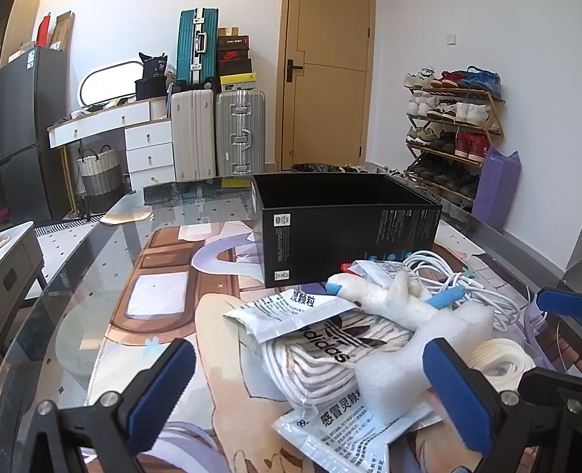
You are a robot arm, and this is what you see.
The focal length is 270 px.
**Camera-wise, the spot at pixel column 206, row 44 or the spot at pixel column 241, row 257, which is closer?**
the spot at pixel column 241, row 257

**Less than 30 centimeters from the camera: is that where the spot at pixel column 123, row 293 is?**
yes

**Which object has the greater depth, the spot at pixel column 471, row 110 or the spot at pixel column 459, row 143?**
the spot at pixel column 459, row 143

